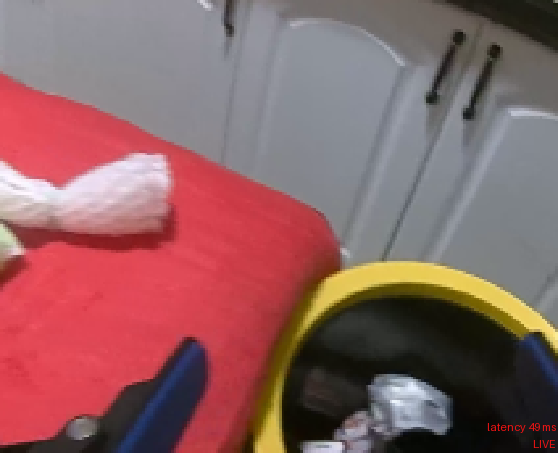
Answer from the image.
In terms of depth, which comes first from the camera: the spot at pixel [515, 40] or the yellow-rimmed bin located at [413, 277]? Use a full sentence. Weighing the spot at pixel [515, 40] against the yellow-rimmed bin located at [413, 277] for camera distance, the nearer is the yellow-rimmed bin located at [413, 277].
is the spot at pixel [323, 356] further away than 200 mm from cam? yes
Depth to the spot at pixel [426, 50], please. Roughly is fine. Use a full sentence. The camera sees the spot at pixel [426, 50] at a depth of 565 mm.
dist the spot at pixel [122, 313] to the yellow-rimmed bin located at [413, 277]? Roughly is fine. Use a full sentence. As the crow flies, the spot at pixel [122, 313] to the yellow-rimmed bin located at [413, 277] is 229 mm.
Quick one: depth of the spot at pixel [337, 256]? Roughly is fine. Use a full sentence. From the lens, the spot at pixel [337, 256] is about 318 mm away.
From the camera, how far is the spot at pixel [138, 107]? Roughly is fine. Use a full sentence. Looking through the camera, the spot at pixel [138, 107] is about 945 mm away.
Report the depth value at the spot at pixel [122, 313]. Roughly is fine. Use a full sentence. The camera is separated from the spot at pixel [122, 313] by 190 mm.
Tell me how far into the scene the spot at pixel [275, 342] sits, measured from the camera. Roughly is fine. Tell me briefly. The spot at pixel [275, 342] sits 216 mm from the camera.
